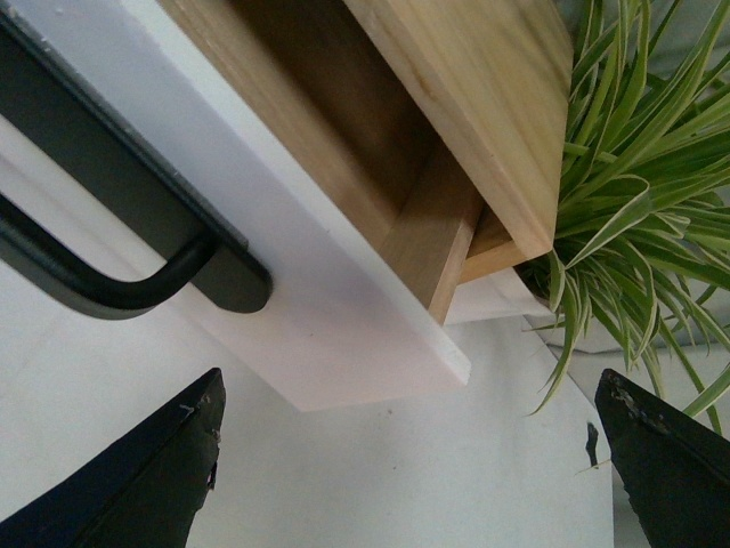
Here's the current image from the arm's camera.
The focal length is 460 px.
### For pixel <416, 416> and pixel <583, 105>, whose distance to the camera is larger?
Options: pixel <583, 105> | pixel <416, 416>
pixel <416, 416>

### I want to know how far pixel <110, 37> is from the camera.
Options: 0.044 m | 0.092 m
0.092 m

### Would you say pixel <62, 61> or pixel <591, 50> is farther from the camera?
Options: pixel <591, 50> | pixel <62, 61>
pixel <591, 50>

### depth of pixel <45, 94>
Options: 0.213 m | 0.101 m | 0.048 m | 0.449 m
0.101 m

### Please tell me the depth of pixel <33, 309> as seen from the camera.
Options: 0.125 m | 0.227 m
0.227 m

